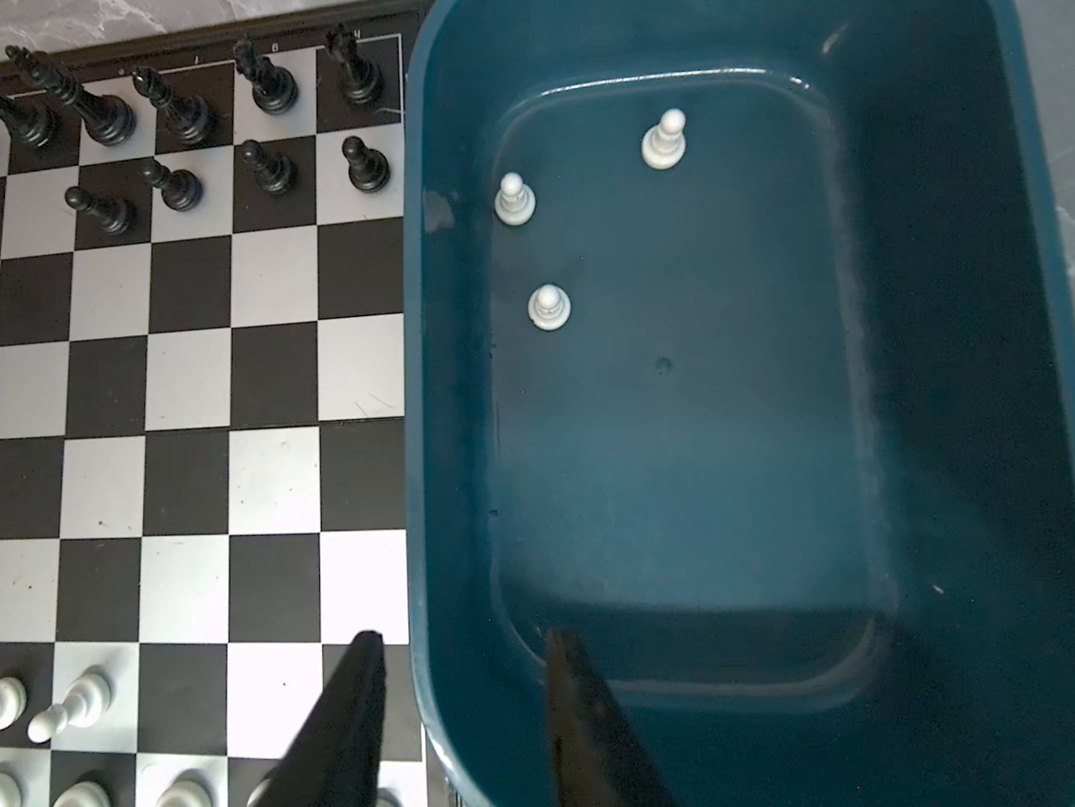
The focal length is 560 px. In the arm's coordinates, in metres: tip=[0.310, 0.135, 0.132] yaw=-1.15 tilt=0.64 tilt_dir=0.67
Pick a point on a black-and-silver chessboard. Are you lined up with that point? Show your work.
Black-and-silver chessboard: at (76, 464)
Spot straight below the gripper: (514, 535)
Offset right in the picture ~ -0.170 m
Offset up in the picture ~ 0.024 m
Picture right, in the arm's axes = (cos(yaw), sin(yaw)) = (cos(-1.15), sin(-1.15)) = (0.408, -0.913)
Picture up, in the arm's axes = (-sin(yaw), cos(yaw)) = (0.913, 0.408)
Move = offset right * picture right + offset up * picture up = -0.170 * (0.408, -0.913) + 0.024 * (0.913, 0.408) = (-0.047, 0.165) m
New position = tip + move = (0.310, 0.135) + (-0.047, 0.165) = (0.263, 0.300) m
Distance to move = sqrt((-0.047)**2 + 0.165**2) = 0.172 m
Lined up (within 0.02 m)? 0.172 >= 0.02, so no
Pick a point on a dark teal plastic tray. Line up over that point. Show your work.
Dark teal plastic tray: at (767, 478)
Spot straight below the gripper: (514, 535)
Offset right in the picture ~ 0.090 m
Offset up in the picture ~ 0.020 m
Picture right, in the arm's axes = (cos(yaw), sin(yaw)) = (cos(-1.15), sin(-1.15)) = (0.408, -0.913)
Picture up, in the arm's axes = (-sin(yaw), cos(yaw)) = (0.913, 0.408)
Move = offset right * picture right + offset up * picture up = 0.090 * (0.408, -0.913) + 0.020 * (0.913, 0.408) = (0.055, -0.074) m
New position = tip + move = (0.310, 0.135) + (0.055, -0.074) = (0.365, 0.061) m
Distance to move = sqrt(0.055**2 + (-0.074)**2) = 0.092 m
Already lined up (within 0.02 m)? 0.092 >= 0.02, so no
